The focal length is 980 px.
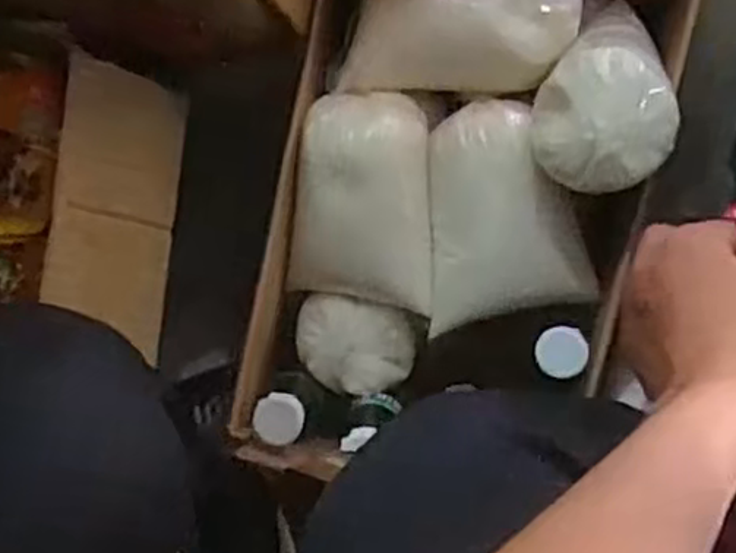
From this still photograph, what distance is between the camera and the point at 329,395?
2.555ft

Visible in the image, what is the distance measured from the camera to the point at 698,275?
0.471 m

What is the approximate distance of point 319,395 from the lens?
779mm

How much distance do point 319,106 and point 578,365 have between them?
265mm

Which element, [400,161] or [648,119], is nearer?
[648,119]

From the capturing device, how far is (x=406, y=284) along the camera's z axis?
74.2cm

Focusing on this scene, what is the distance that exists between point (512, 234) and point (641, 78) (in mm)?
144

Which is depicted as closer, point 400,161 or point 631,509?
point 631,509

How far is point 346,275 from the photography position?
0.738 meters

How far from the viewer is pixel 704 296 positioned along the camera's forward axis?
18.14 inches

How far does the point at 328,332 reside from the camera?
770 millimetres

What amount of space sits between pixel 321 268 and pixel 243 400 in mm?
113

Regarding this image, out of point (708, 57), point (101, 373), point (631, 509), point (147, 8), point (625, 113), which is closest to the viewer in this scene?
point (631, 509)

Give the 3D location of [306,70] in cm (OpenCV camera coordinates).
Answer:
(-4.6, -15.3, 72.5)

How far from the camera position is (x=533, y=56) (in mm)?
712

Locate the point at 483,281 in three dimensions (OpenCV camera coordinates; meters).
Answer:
(0.085, 0.004, 0.723)

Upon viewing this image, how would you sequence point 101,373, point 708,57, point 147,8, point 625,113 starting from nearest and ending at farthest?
point 101,373 < point 625,113 < point 147,8 < point 708,57

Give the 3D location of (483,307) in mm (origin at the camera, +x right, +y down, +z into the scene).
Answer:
(85, 23, 728)

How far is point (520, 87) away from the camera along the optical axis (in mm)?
718

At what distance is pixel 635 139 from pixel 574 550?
1.251 ft

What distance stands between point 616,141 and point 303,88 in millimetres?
236

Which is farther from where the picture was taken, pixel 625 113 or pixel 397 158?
pixel 397 158

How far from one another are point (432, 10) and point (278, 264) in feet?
0.715
